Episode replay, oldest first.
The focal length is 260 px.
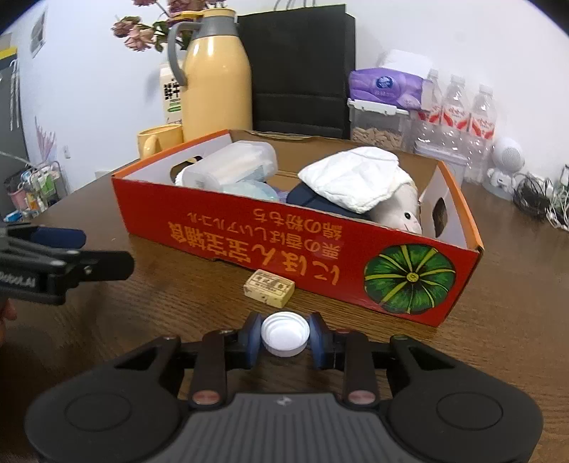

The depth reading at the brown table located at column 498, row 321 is 7 inches.
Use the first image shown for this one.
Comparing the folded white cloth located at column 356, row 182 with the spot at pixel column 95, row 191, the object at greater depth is the spot at pixel column 95, row 191.
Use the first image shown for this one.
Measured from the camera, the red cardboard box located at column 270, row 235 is 7 inches away.
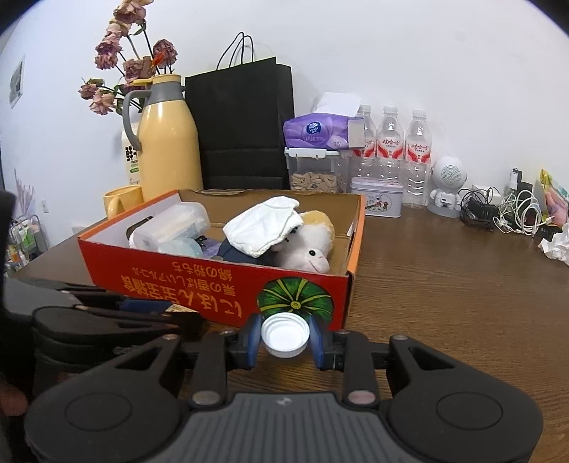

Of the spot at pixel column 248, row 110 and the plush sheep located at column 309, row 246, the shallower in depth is the plush sheep located at column 309, row 246.
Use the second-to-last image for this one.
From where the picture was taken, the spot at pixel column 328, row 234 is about 6 inches away.
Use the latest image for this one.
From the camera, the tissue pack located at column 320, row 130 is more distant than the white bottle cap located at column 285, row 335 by 12 inches.
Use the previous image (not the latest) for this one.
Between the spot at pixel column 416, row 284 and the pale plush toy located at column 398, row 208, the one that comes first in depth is the spot at pixel column 416, row 284.
